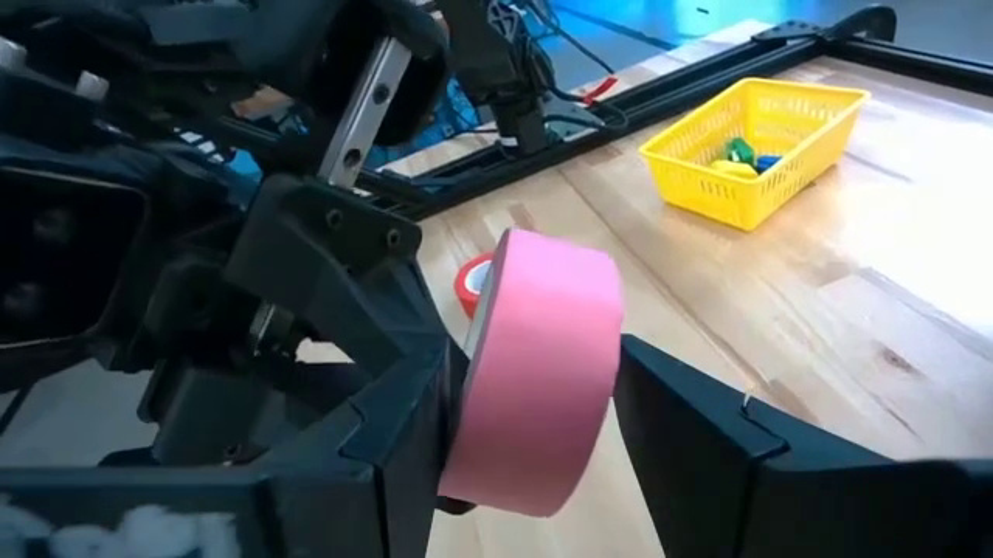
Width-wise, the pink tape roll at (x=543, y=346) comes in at 0.025 m.
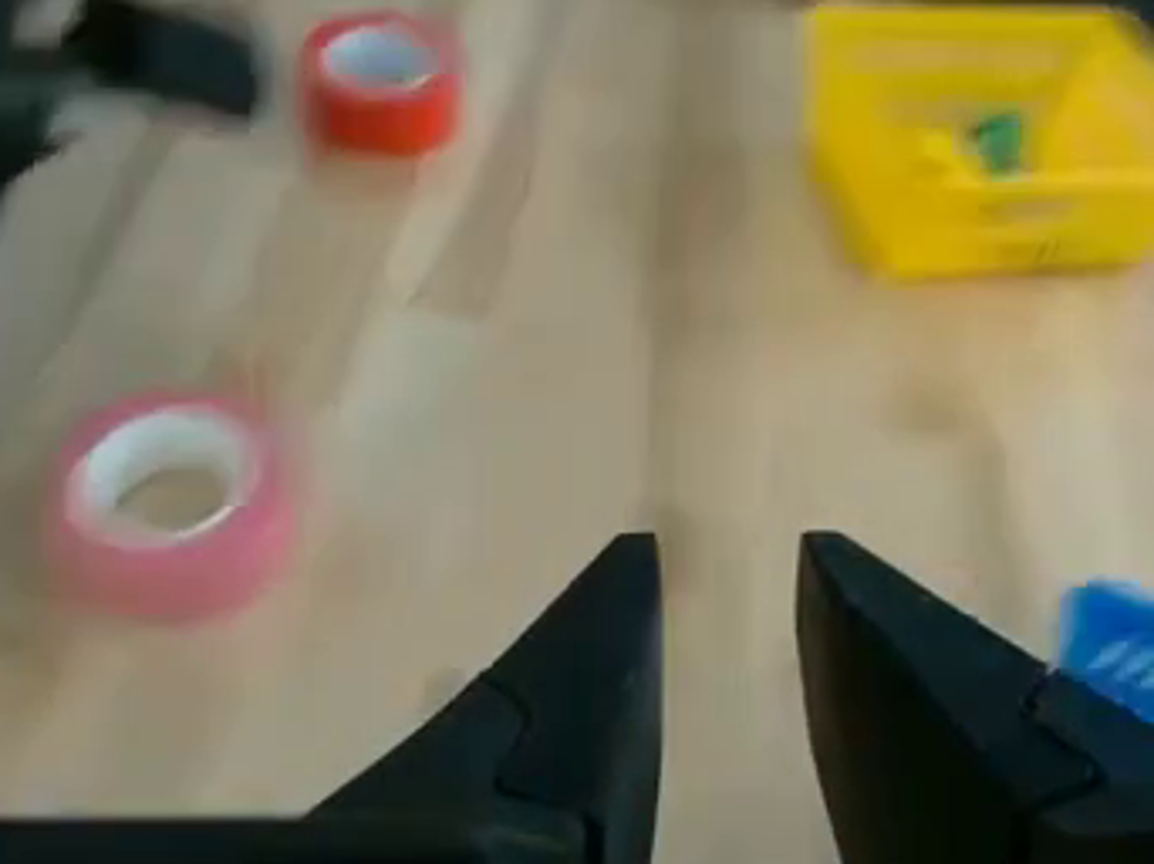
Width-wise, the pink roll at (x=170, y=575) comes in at 0.058 m.
